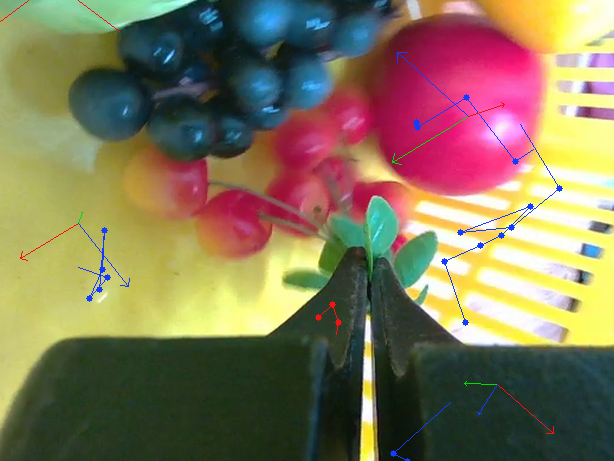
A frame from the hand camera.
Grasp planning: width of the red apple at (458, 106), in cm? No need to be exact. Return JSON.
{"estimate_cm": 7}
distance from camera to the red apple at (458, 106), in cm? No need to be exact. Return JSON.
{"estimate_cm": 18}
